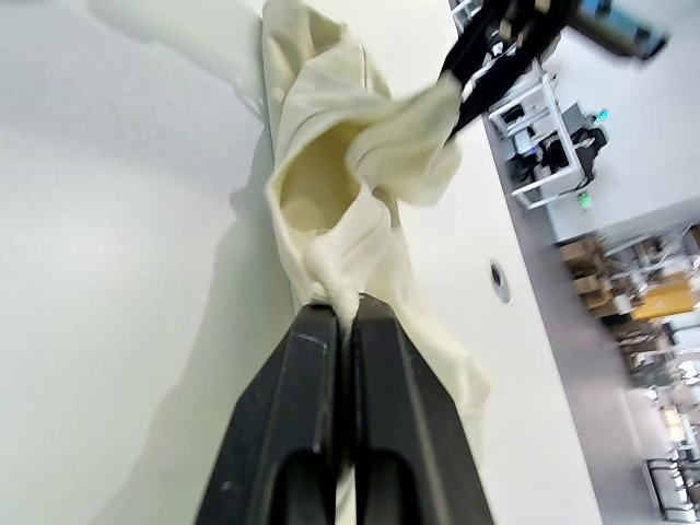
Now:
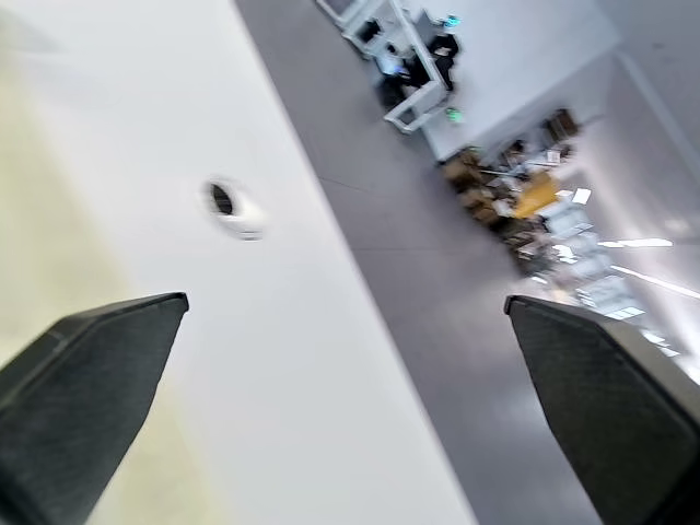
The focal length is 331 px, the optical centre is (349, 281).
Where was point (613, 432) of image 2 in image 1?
on the gripper
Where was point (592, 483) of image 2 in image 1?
on the gripper
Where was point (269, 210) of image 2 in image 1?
[511, 285]
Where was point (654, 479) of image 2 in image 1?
on the gripper
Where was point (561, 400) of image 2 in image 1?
on the gripper
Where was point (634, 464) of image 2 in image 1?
on the gripper
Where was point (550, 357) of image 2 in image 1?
on the gripper
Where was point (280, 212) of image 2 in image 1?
[515, 288]
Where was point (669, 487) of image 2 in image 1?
on the gripper
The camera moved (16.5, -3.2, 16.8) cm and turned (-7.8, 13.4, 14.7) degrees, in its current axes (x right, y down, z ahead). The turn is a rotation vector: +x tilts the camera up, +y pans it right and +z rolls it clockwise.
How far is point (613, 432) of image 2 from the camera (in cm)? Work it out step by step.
Match in image 1: it moves with the camera, so can't triangulate
Depth ≈ 6.0 cm
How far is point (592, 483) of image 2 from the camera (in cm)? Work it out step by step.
Match in image 1: it moves with the camera, so can't triangulate
Depth ≈ 6.5 cm
